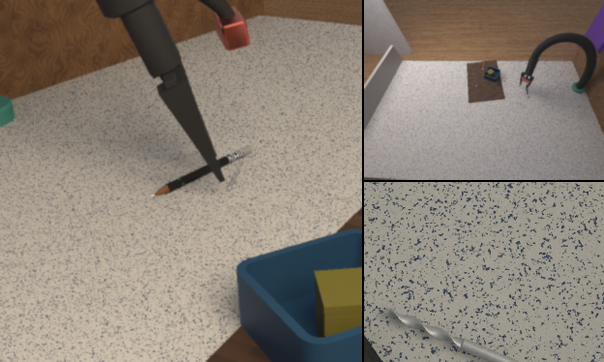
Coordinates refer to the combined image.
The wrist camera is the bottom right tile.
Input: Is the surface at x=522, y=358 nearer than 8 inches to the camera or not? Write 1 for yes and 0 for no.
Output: 1
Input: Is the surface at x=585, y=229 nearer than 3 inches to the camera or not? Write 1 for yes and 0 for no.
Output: 0
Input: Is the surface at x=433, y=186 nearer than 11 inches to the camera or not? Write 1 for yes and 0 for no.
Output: 1
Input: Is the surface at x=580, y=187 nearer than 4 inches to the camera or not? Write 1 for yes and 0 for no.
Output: 0
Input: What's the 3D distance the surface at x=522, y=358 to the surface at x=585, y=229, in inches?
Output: I get 2.3 inches.
